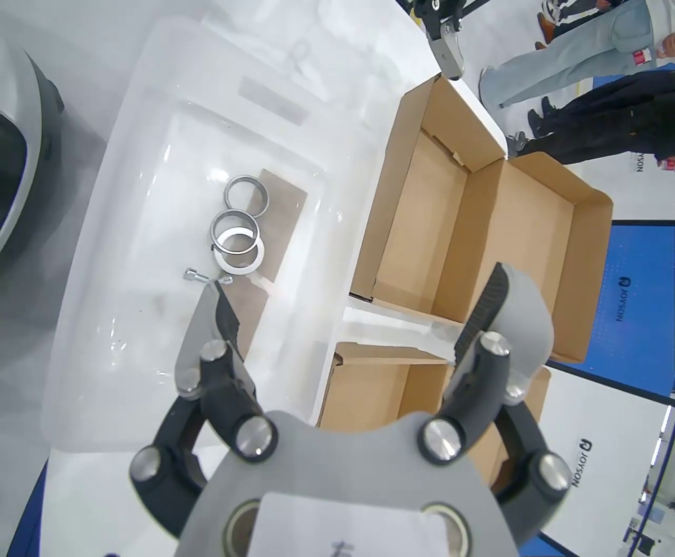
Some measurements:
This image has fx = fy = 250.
depth to the point at (396, 332)	43.9 cm
depth to the point at (318, 164)	32.1 cm
depth to the point at (338, 94)	32.6 cm
depth to the point at (516, 463)	6.6 cm
depth to the point at (295, 380)	33.5 cm
depth to the point at (592, 382)	206.3 cm
the point at (287, 49) depth (from camera)	27.9 cm
distance from the point at (592, 382) to the point at (396, 332)	271.8 cm
